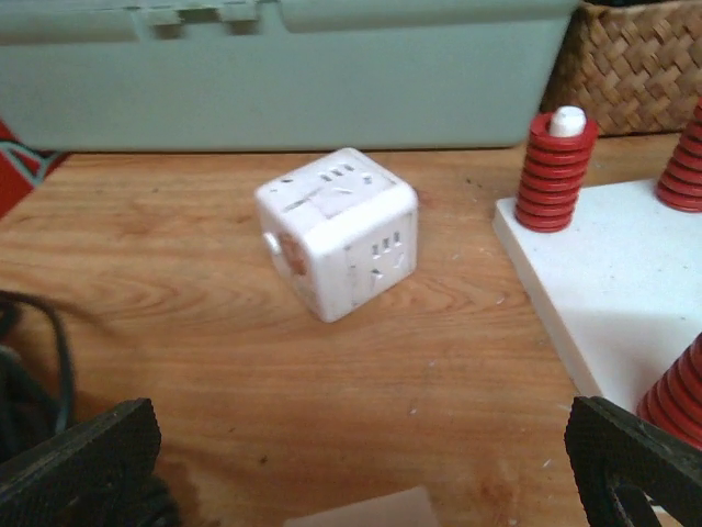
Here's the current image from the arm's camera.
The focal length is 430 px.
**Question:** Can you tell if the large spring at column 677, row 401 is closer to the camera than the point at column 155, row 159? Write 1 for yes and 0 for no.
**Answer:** 1

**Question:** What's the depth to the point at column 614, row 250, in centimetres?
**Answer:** 20.9 centimetres.

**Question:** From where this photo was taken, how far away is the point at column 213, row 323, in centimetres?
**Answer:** 21.8 centimetres.

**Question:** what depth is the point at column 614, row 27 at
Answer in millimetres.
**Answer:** 253 millimetres.

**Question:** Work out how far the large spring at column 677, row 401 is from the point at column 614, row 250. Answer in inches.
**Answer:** 3.9 inches.

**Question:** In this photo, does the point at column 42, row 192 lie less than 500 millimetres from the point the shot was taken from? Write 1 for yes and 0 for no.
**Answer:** 1

